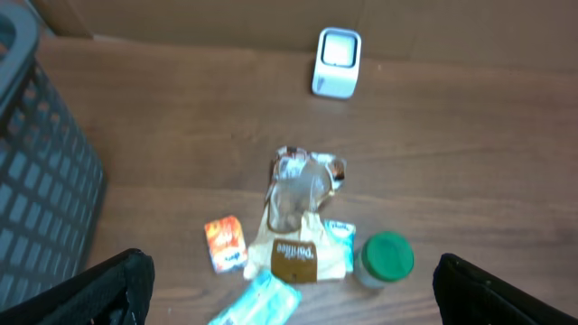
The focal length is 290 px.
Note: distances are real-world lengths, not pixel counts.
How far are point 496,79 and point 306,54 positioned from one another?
47.0 centimetres

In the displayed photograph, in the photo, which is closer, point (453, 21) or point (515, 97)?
point (453, 21)

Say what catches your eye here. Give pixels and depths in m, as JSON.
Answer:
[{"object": "pouch", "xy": [295, 260], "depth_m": 0.424}]

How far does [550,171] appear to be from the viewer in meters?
0.587

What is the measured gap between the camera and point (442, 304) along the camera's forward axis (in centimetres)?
9.1

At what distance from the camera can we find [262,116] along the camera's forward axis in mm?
603

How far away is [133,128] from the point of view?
56.5 centimetres

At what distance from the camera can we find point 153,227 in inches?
18.63

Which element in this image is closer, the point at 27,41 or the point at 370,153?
the point at 27,41

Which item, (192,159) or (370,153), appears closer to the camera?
(192,159)

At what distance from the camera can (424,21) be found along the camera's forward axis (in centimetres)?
64.5

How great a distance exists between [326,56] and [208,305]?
1.646 feet

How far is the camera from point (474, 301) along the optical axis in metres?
0.076

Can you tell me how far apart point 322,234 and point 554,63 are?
0.763 metres

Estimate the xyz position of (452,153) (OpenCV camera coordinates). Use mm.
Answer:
(328, -21, 592)

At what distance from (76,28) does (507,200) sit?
103.5cm

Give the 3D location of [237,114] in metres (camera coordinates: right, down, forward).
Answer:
(-0.107, -0.100, 0.601)

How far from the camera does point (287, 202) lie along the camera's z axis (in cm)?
48.2
